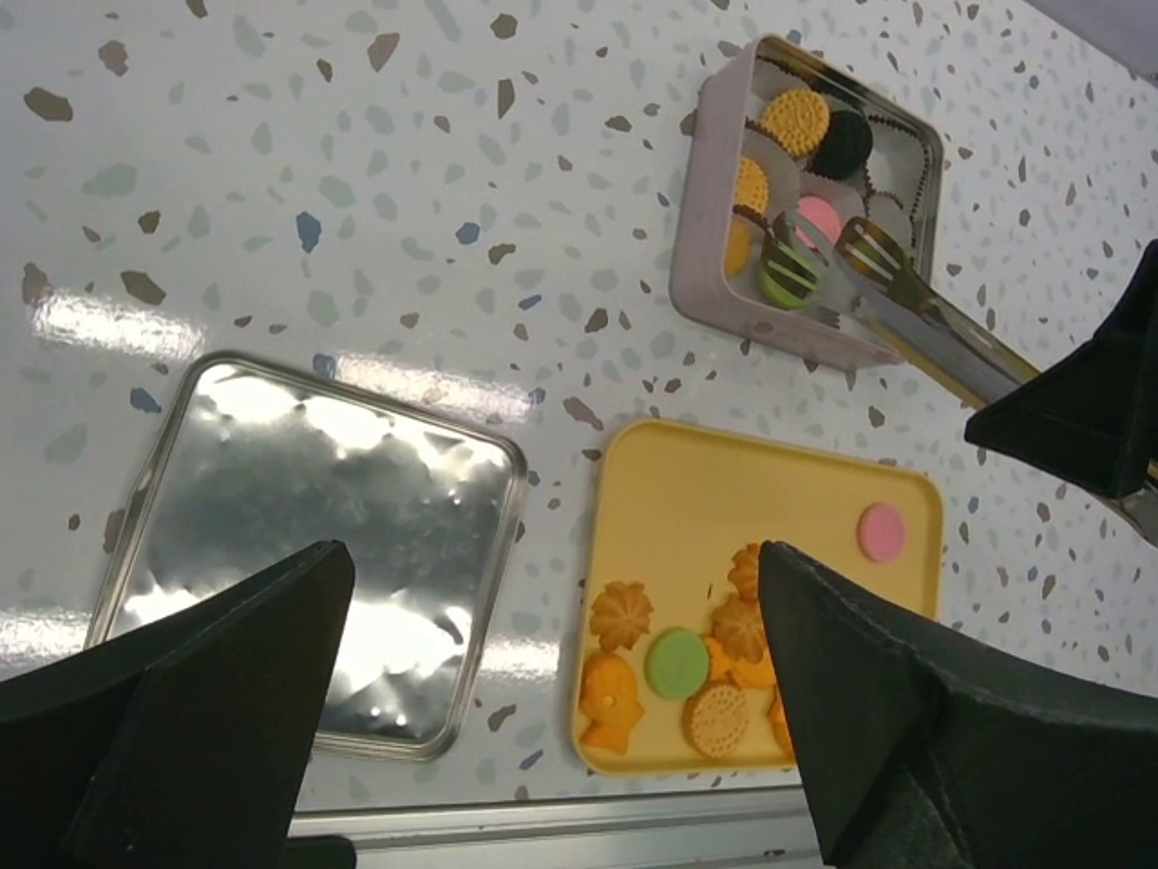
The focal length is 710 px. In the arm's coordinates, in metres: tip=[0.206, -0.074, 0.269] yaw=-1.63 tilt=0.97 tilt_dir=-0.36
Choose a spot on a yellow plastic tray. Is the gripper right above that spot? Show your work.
Yellow plastic tray: at (690, 493)
Going straight down, the gripper lands at: (374, 513)
Error right in the image: about 0.203 m
Error up in the image: about 0.011 m
Image right, in the arm's axes = (cos(yaw), sin(yaw)) = (cos(-1.63), sin(-1.63)) = (-0.059, -0.998)
Image up, in the arm's axes = (-sin(yaw), cos(yaw)) = (0.998, -0.059)
Move = error right * image right + error up * image up = 0.203 * (-0.059, -0.998) + 0.011 * (0.998, -0.059) = (-0.001, -0.203) m
Goal = tip + move = (0.206, -0.074) + (-0.001, -0.203) = (0.205, -0.277) m
Distance to move = sqrt((-0.001)^2 + (-0.203)^2) = 0.203 m
Lined up (within 0.02 m)? 0.203 >= 0.02, so no
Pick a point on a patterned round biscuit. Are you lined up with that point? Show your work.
Patterned round biscuit: at (798, 116)
Going straight down, the gripper lands at: (374, 513)
Error right in the image: about 0.270 m
Error up in the image: about 0.270 m
Image right, in the arm's axes = (cos(yaw), sin(yaw)) = (cos(-1.63), sin(-1.63)) = (-0.059, -0.998)
Image up, in the arm's axes = (-sin(yaw), cos(yaw)) = (0.998, -0.059)
Move = error right * image right + error up * image up = 0.270 * (-0.059, -0.998) + 0.270 * (0.998, -0.059) = (0.254, -0.285) m
Goal = tip + move = (0.206, -0.074) + (0.254, -0.285) = (0.460, -0.359) m
Distance to move = sqrt(0.254^2 + (-0.285)^2) = 0.382 m
Lined up (within 0.02 m)? 0.382 >= 0.02, so no
